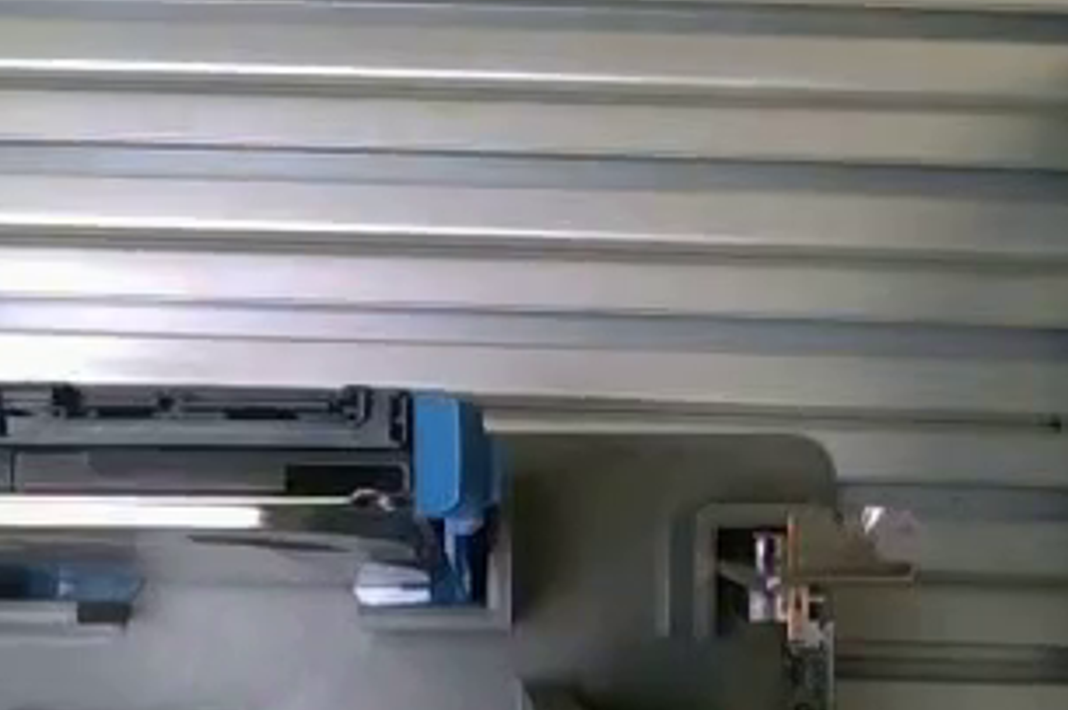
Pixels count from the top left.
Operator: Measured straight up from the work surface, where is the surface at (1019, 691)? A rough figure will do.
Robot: about 0 mm
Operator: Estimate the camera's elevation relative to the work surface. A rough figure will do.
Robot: about 337 mm
